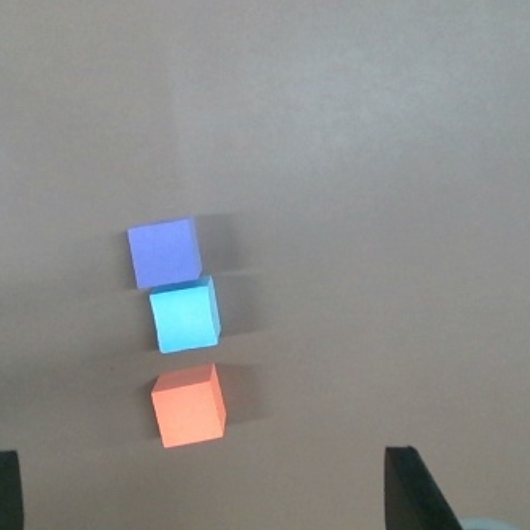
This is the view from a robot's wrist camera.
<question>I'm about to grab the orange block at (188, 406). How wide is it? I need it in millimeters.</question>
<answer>68 millimeters.</answer>
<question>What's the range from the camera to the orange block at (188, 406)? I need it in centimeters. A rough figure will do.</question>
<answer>63 centimeters.</answer>
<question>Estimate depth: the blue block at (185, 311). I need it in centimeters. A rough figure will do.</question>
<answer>61 centimeters.</answer>
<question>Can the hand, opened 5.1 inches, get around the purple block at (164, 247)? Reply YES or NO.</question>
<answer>YES.</answer>
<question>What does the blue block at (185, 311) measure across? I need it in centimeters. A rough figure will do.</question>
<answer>6 centimeters.</answer>
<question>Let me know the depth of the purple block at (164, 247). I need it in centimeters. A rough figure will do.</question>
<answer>61 centimeters.</answer>
